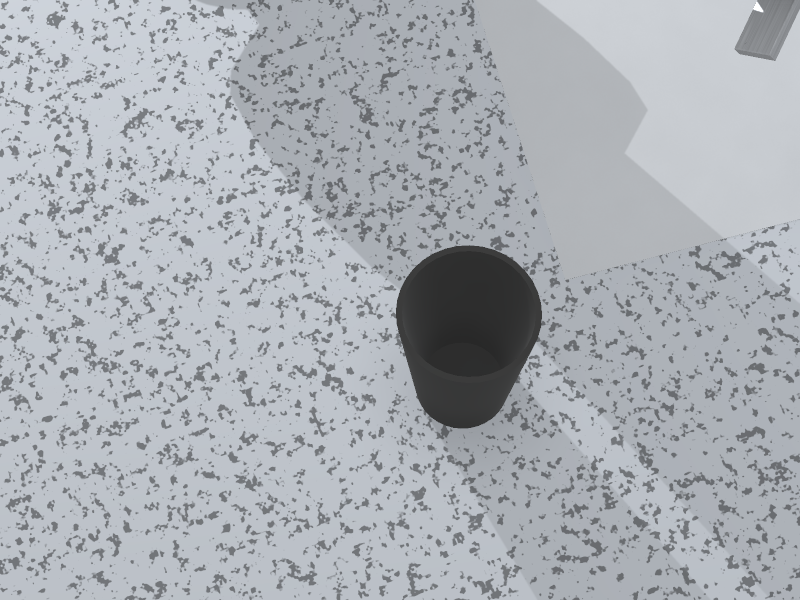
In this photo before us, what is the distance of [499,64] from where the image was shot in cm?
121.7

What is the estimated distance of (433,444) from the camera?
114.2 cm

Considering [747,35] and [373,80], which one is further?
[373,80]

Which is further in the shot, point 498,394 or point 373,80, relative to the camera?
point 373,80

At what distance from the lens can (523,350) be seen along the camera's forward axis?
107.7 cm

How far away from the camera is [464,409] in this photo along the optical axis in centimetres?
109.9

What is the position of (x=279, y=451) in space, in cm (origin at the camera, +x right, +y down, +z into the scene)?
(-6.2, 7.8, 114.1)

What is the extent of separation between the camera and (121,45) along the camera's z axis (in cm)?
122.0

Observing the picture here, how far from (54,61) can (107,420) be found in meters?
0.21

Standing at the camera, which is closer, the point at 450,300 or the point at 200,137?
the point at 450,300

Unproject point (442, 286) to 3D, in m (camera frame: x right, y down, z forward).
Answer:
(0.021, -0.007, 1.092)

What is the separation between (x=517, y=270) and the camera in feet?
3.48

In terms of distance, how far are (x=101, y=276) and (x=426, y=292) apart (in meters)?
0.19

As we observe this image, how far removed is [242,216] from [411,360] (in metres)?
0.17

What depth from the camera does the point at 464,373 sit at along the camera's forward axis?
3.778 ft

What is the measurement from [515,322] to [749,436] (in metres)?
0.14

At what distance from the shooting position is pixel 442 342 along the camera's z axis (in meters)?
1.15
